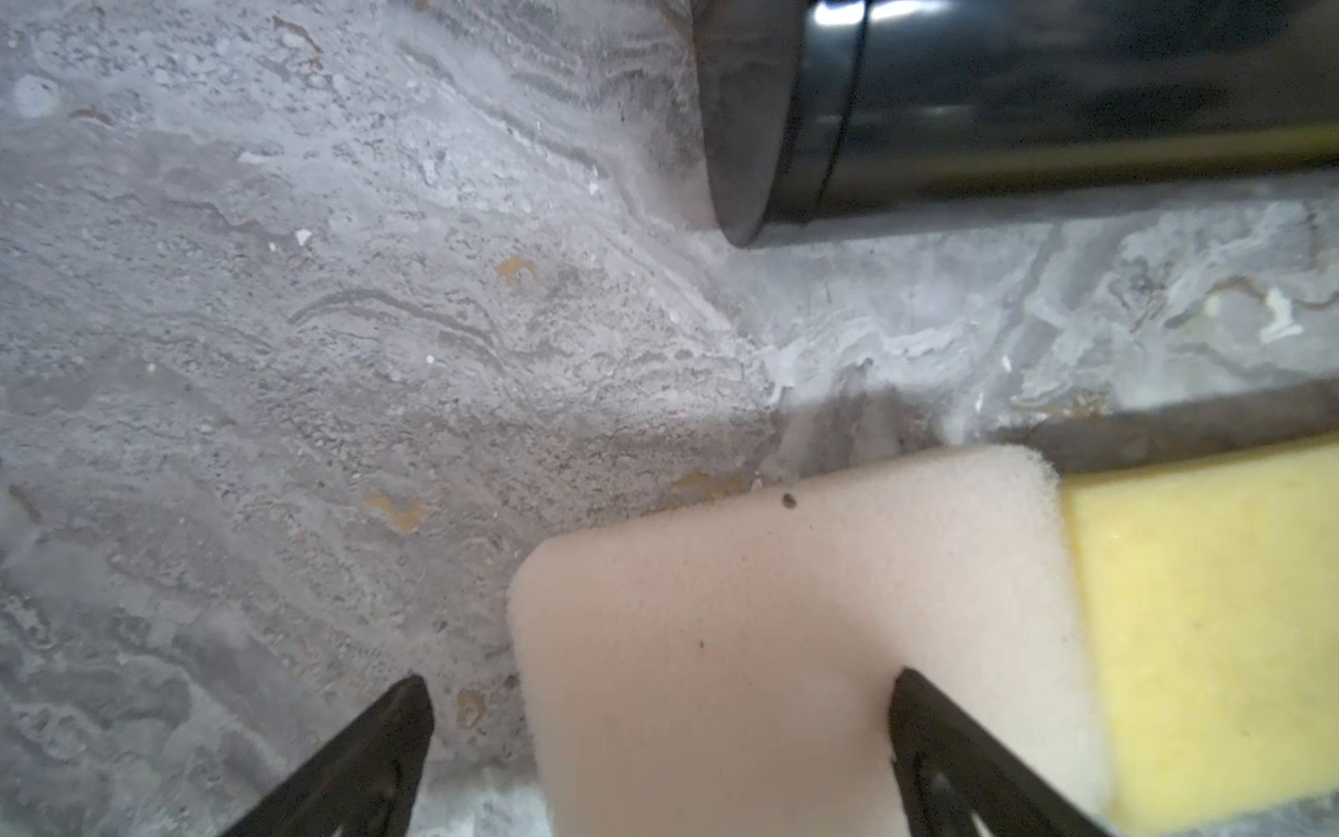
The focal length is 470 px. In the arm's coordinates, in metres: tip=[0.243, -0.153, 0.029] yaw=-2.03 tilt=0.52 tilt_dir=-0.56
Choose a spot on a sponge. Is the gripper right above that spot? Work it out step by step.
Sponge: pixel (1206, 545)
Going straight down, the gripper lands at: (654, 655)
Error right in the picture ≈ 0.115 m
Error up in the picture ≈ 0.027 m
Picture right, in the arm's axes = (cos(yaw), sin(yaw)) = (cos(-2.03), sin(-2.03)) = (-0.443, -0.896)
Picture up, in the arm's axes = (-sin(yaw), cos(yaw)) = (0.896, -0.443)
Move = error right × picture right + error up × picture up = 0.115 × (-0.443, -0.896) + 0.027 × (0.896, -0.443) = (-0.027, -0.115) m
New position = tip + move = (0.243, -0.153) + (-0.027, -0.115) = (0.216, -0.268) m
Length of the move = √((-0.027)² + (-0.115)²) = 0.118 m
Lined up (within 0.02 m)? 0.118 ≥ 0.02, so no
